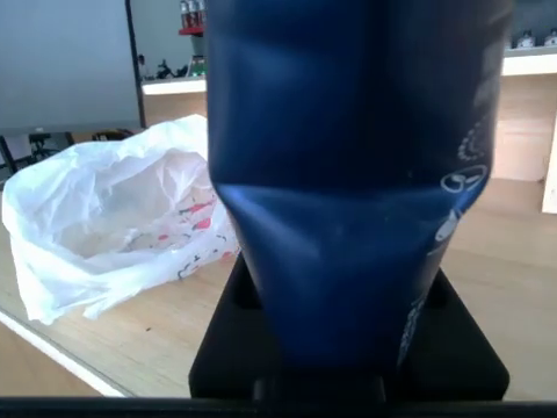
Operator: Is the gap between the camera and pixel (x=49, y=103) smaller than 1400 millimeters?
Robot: Yes
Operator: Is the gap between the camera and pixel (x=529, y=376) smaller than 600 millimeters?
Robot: Yes
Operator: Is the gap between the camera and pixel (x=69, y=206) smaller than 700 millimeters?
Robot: Yes
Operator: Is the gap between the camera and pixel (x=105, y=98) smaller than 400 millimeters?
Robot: No
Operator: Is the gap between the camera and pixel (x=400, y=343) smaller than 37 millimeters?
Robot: No
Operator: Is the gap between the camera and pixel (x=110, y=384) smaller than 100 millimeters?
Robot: No
